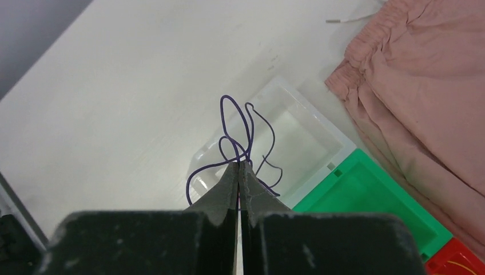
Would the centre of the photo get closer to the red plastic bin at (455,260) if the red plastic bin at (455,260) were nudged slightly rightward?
no
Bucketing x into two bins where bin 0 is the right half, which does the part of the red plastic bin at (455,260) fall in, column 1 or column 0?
column 0
